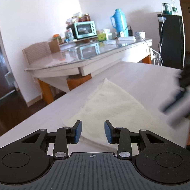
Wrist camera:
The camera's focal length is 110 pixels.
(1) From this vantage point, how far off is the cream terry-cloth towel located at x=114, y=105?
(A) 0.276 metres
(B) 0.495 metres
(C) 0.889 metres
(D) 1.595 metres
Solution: (A) 0.276 metres
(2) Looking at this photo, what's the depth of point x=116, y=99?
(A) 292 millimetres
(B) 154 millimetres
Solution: (A) 292 millimetres
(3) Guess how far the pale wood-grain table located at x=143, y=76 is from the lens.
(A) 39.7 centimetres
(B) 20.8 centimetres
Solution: (A) 39.7 centimetres
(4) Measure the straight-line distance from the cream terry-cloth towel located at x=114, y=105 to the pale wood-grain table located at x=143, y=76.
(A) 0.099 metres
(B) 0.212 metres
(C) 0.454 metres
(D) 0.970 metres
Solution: (B) 0.212 metres
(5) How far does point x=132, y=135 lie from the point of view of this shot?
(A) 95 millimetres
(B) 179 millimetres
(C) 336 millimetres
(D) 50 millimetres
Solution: (A) 95 millimetres
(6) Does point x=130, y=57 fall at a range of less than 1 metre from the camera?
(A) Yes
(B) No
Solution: (A) Yes
